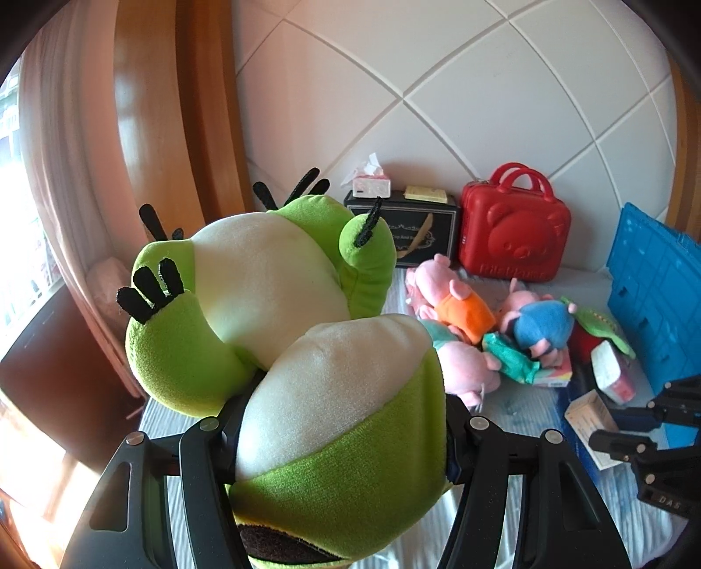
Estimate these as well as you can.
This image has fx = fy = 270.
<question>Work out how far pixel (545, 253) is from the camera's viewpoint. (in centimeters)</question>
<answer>Around 53 cm</answer>
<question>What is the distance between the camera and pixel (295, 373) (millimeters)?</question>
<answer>Around 78 mm</answer>
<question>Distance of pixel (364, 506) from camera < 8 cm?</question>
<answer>Yep</answer>
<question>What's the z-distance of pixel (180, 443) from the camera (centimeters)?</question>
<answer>Around 6 cm</answer>
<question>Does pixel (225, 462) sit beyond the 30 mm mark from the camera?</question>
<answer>Yep</answer>
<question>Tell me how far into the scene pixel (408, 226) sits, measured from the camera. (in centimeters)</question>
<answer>Around 62 cm</answer>
